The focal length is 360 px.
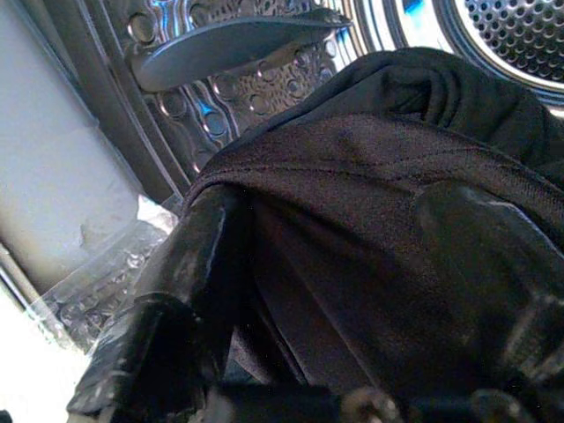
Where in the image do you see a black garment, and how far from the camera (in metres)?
[397,150], 0.097 metres

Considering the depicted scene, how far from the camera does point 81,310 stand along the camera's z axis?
16.4 cm

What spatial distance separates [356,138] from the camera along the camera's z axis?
0.331 feet

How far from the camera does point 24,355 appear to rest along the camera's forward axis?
14.9 cm

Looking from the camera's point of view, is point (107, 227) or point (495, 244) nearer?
point (495, 244)

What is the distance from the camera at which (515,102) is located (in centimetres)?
12.5

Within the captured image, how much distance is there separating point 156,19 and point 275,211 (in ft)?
0.829

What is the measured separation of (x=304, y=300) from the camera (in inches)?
3.76

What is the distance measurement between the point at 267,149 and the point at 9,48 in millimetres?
151

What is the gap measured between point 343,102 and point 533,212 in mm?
61

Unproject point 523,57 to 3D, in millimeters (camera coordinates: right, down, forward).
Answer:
(308, -190, 453)

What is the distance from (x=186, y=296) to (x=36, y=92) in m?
0.174

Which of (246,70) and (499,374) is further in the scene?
(246,70)

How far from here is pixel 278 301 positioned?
0.316 feet

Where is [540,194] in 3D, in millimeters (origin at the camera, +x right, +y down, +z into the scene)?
(60, -3, 82)

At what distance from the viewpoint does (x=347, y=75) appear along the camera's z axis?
12.4 centimetres

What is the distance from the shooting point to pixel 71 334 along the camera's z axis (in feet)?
0.514

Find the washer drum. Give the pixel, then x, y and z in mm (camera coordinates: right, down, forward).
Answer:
[265,63], at (-17, -145, 359)

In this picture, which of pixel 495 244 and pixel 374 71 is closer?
pixel 495 244
